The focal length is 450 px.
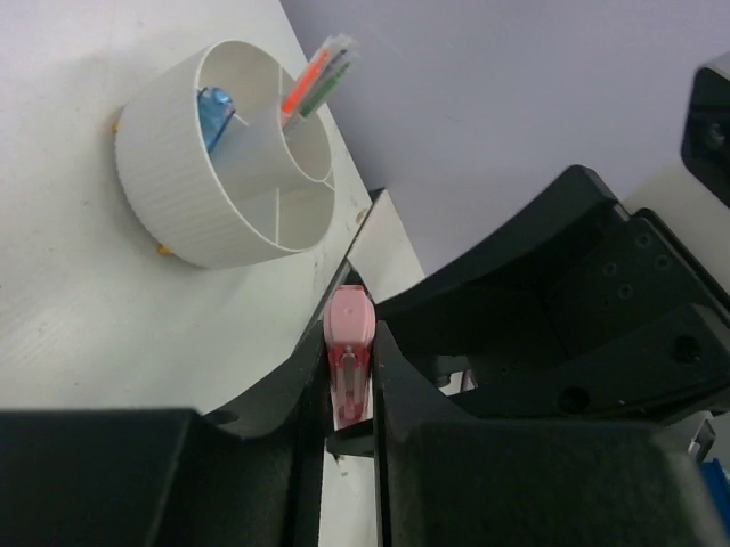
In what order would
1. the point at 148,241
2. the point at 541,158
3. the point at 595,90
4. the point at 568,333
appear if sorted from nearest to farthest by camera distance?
the point at 568,333 < the point at 148,241 < the point at 595,90 < the point at 541,158

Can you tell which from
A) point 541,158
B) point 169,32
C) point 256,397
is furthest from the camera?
point 541,158

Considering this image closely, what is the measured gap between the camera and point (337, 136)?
0.61 m

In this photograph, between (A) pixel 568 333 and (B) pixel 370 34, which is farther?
(B) pixel 370 34

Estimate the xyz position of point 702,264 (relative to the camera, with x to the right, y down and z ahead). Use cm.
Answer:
(10.4, -0.4, 13.8)

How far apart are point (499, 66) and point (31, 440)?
62.2 centimetres

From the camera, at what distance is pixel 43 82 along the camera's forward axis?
266mm

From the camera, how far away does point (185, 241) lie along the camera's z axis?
29.0cm

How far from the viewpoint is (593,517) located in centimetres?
3.5

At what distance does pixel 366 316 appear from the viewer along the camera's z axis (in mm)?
138

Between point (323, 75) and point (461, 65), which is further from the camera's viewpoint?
point (461, 65)

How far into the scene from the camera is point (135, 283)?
0.974 ft

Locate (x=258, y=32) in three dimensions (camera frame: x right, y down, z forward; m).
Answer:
(-0.124, -0.268, 0.482)

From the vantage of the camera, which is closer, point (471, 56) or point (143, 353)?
point (143, 353)

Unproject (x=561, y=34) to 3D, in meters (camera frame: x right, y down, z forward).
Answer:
(0.225, -0.288, 0.522)

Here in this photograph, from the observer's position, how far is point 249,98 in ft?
1.13

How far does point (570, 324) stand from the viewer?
165 mm

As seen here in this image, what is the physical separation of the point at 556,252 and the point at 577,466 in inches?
5.36

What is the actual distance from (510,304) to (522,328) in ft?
0.04

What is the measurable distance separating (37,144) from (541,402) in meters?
0.30

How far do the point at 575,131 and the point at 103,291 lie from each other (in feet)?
1.86

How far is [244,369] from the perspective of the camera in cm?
37.2

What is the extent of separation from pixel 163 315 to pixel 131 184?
0.304 feet
